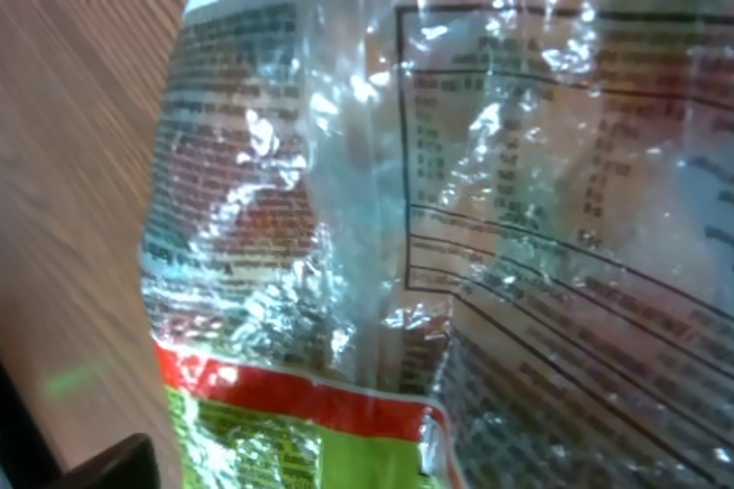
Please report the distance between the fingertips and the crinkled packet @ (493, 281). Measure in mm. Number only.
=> 43
